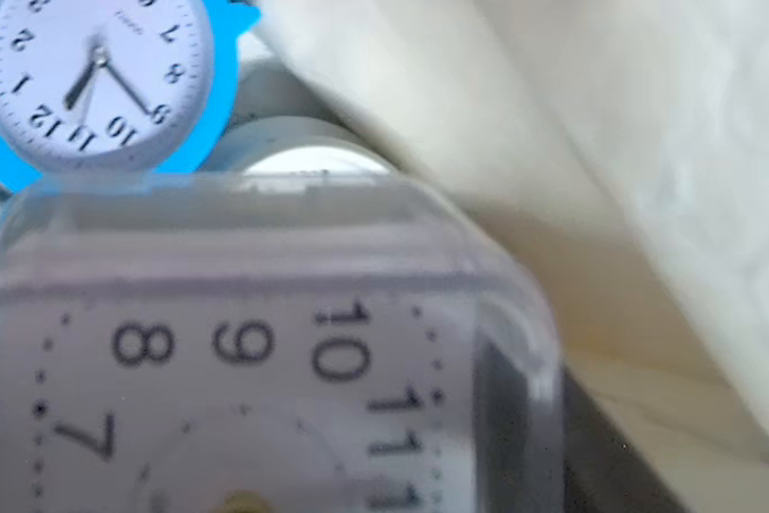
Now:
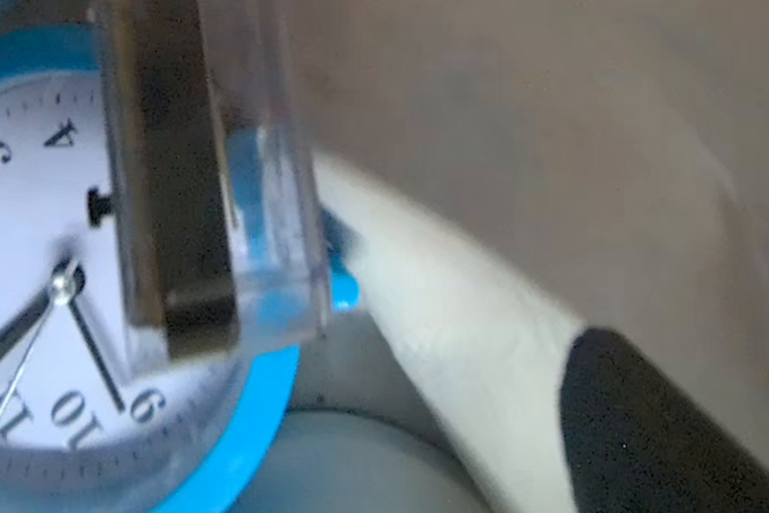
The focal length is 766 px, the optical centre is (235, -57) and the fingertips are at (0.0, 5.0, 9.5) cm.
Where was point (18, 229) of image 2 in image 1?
[64, 38]
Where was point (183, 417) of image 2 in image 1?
[181, 115]
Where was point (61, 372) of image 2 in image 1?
[109, 108]
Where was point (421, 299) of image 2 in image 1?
[294, 19]
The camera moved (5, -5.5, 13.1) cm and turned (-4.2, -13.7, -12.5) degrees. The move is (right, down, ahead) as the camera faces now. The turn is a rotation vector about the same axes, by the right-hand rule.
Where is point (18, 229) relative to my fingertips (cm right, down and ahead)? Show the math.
In image 1: (64, 38)
Lens distortion: small
With the camera's turn undone = (64, 38) rotated by (4.2, 13.7, 12.5) degrees = (239, -39)
Disparity in y = -39 - 229 = -268 px
Pixels from centre = -39 - (-57) = 18 px
Depth = (focal length * move down - pixels from centre * move ahead) / disparity = (766 * (-5.5) - 18 * 13.1) / (-268) = (-4213 - 235.8) / (-268) = -4448.8 / (-268) = 16.6 cm
Right of the camera ≈ -4.7 cm
Down from the camera ≈ 5.8 cm
From the fingertips = (right, down, depth) - fingertips = (-4.7, 5.8, 16.6) - (0.0, 5.0, 9.5) = (-4.7, 0.8, 7.1) cm
If I closed now, would that point be between the fingertips? no
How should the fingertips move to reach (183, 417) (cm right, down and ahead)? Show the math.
In image 1: (181, 115)
Lens distortion: small
With the camera's turn undone = (181, 115) rotated by (4.2, 13.7, 12.5) degrees = (334, 62)
Disparity in y = 62 - 417 = -355 px
Pixels from centre = 62 - (-57) = 119 px
Depth = (focal length * move down - pixels from centre * move ahead) / disparity = (766 * (-5.5) - 119 * 13.1) / (-355) = (-4213 - 1558.9) / (-355) = -5771.9 / (-355) = 16.3 cm
Right of the camera ≈ -1.1 cm
Down from the camera ≈ 9.4 cm
From the fingertips = (right, down, depth) - fingertips = (-1.1, 9.4, 16.3) - (0.0, 5.0, 9.5) = (-1.1, 4.4, 6.8) cm
If I closed now, would that point be between the fingertips? no
